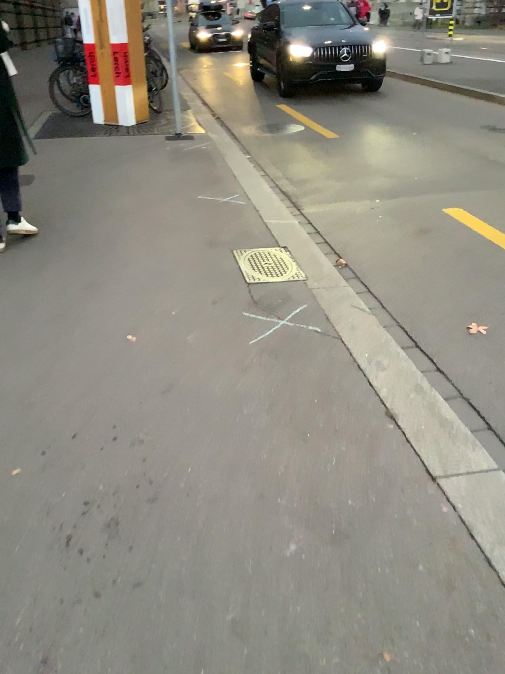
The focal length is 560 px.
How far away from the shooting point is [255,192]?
4.81 meters

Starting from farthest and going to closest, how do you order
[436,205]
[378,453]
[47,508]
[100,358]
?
[436,205], [100,358], [378,453], [47,508]

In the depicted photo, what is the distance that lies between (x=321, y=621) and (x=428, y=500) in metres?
0.56

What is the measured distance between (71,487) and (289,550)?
73 cm

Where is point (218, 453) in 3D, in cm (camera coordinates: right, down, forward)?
(-12, 43, 195)

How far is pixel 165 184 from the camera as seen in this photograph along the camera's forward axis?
4.91m

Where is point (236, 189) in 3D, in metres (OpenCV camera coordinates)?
(-0.13, -1.21, 4.84)

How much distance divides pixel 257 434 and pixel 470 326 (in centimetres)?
142

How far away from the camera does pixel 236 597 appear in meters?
1.46

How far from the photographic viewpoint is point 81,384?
2289 millimetres

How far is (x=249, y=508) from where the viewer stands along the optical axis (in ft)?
5.66

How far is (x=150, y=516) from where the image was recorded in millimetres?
1693

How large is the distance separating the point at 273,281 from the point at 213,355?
0.87 m

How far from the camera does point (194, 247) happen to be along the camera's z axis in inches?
144

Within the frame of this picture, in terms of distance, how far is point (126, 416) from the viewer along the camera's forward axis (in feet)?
6.95

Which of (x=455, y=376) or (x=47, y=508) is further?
(x=455, y=376)

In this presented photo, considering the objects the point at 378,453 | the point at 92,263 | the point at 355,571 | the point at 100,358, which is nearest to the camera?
the point at 355,571

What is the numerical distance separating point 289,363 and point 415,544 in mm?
1010

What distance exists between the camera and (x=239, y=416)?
213 centimetres

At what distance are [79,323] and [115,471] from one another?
42.6 inches

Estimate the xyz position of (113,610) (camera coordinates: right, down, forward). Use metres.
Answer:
(-0.35, 0.72, 1.42)

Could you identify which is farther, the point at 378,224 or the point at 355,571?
the point at 378,224

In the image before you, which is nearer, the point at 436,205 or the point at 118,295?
the point at 118,295
